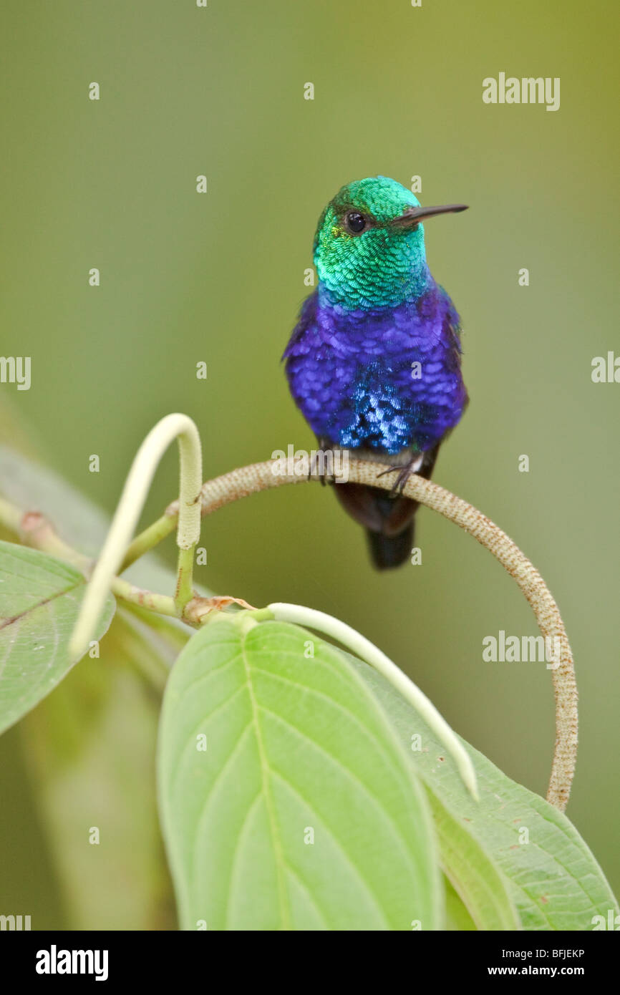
Q1. What's the depth to the spot at <544, 847>? Say it as you would aloud.
A1. Two hundred fifty-five millimetres

Q2. Not the pixel distance, the real one: how far is the plant stem at <134, 510> from the spot at <341, 678>? Say it as you would aloud.
A2. Fifty-one millimetres

Q3. The spot at <285, 855> is how far from the spot at <544, 847>? Say it as you would aloud.
A3. Sixty millimetres

Q4. Give the depth of the plant stem at <134, 510> relative to the camera. Say it as you would aloud.
A4. Two hundred fifteen millimetres

Q5. Guess how far the spot at <283, 688> is from the lens. Say it as you would aloud.
A5. Two hundred thirty-six millimetres

Q6. How much distance separates the camera from the spot at <341, 678>? Say it as you would aloud.
A6. Two hundred thirty-two millimetres

